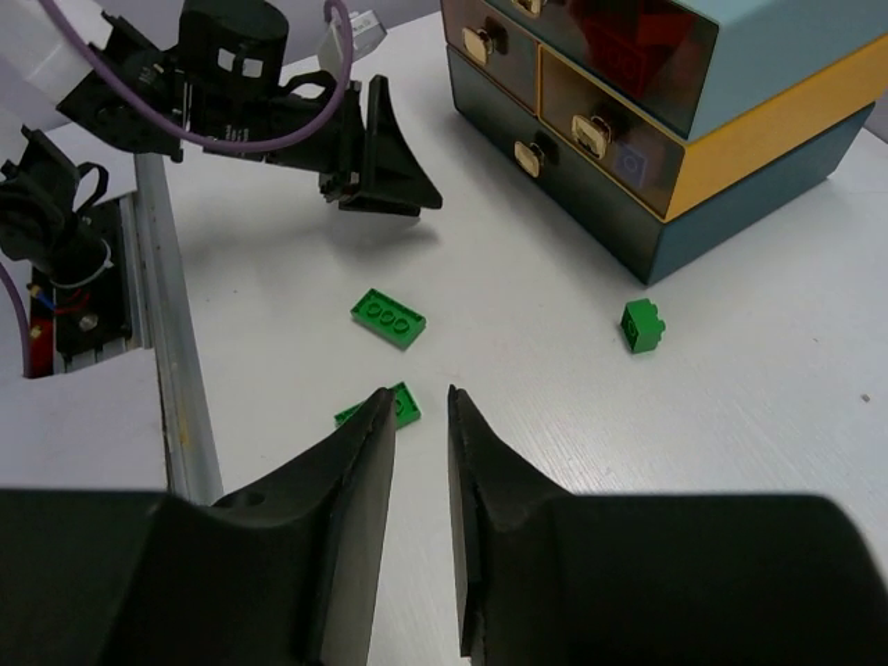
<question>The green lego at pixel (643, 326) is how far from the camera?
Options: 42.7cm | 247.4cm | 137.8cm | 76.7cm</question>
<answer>42.7cm</answer>
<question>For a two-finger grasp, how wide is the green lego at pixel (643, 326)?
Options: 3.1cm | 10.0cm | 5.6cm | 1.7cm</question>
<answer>3.1cm</answer>
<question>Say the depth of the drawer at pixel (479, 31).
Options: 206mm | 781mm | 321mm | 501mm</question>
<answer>501mm</answer>
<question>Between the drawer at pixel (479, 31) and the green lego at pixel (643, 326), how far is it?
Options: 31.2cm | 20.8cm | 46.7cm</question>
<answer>31.2cm</answer>
